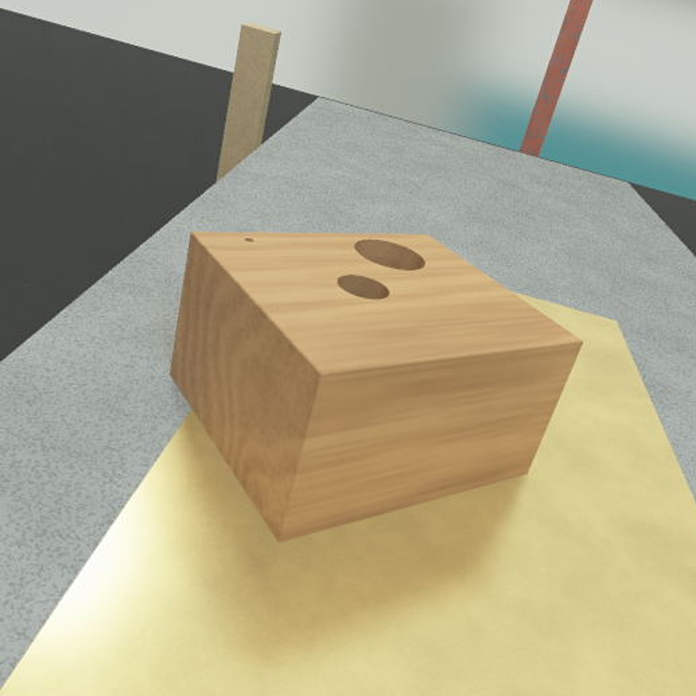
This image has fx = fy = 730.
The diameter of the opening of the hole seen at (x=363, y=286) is 2.4 centimeters.
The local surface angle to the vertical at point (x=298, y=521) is 0°.
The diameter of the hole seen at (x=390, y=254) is 3.7 centimeters.
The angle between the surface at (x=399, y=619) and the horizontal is 0°.
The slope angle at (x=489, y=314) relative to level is 0°.
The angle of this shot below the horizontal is 28°.
